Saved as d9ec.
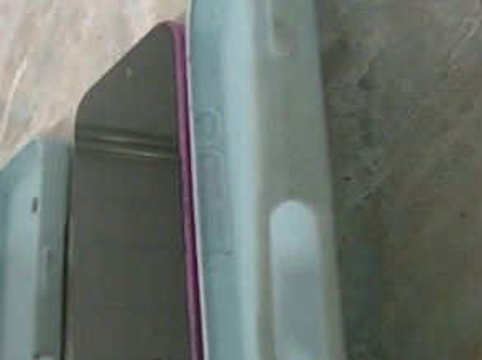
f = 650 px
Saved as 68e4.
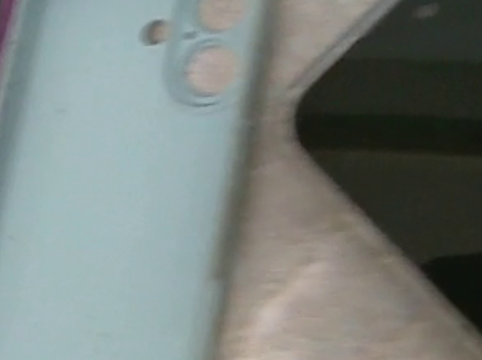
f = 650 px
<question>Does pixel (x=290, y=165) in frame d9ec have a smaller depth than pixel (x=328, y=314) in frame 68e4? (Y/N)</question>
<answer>Y</answer>
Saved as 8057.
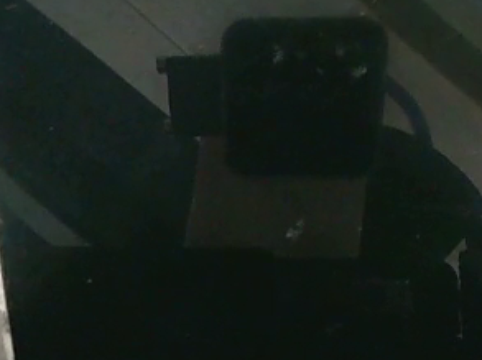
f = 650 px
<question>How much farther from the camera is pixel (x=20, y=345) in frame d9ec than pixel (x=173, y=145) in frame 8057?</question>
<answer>177 millimeters</answer>
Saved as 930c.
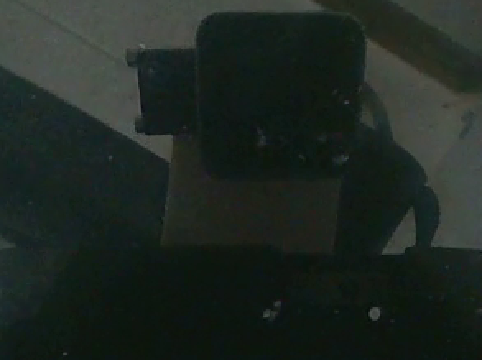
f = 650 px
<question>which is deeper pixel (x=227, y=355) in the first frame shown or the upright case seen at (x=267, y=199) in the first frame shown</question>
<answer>Pixel (x=227, y=355) in the first frame shown</answer>
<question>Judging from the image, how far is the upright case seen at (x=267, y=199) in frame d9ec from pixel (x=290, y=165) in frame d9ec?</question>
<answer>5 millimeters</answer>
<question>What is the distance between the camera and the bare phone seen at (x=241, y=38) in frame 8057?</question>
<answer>81 millimeters</answer>
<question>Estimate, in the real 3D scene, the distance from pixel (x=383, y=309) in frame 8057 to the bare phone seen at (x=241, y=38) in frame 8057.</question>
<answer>40 millimeters</answer>
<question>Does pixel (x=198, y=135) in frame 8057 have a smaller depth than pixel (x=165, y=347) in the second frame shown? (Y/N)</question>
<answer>Y</answer>
